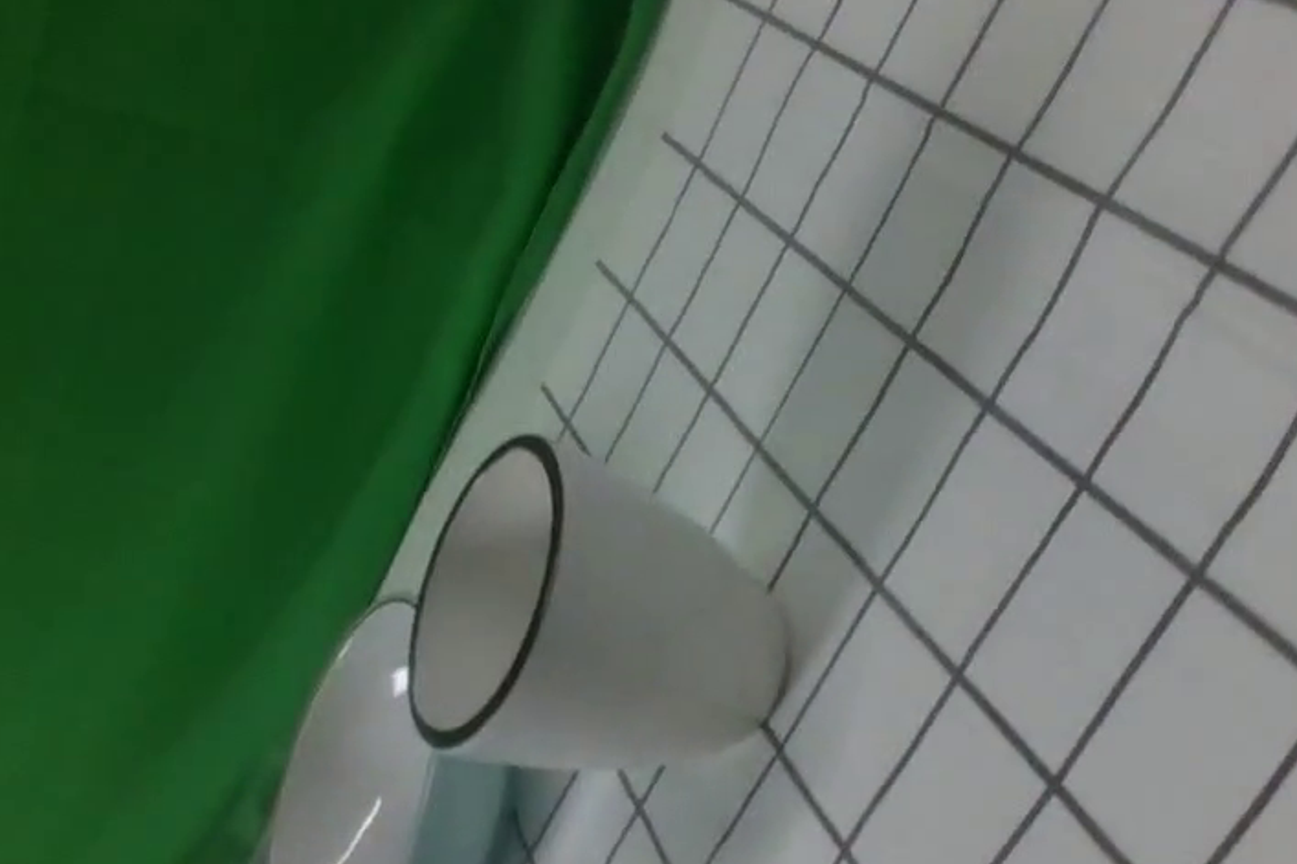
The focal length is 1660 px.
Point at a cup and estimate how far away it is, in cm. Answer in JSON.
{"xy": [595, 626], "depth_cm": 36.1}
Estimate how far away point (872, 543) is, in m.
0.391
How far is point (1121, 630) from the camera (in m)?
0.311
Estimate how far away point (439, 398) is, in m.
0.643
